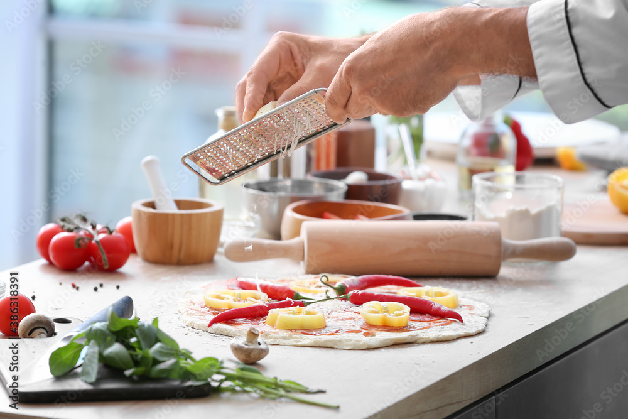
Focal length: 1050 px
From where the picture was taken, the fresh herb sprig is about 926 mm away.
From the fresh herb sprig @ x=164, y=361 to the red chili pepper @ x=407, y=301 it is 309 mm.
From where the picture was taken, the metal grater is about 1135 mm away.
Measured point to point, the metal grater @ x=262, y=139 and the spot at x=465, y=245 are 303 mm apart.
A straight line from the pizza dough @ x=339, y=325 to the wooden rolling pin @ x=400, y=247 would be 211 mm long.
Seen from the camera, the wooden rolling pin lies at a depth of 1268 mm.
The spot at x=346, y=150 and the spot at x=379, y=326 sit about 711 mm from each other.
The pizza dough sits 1087 mm from the camera.
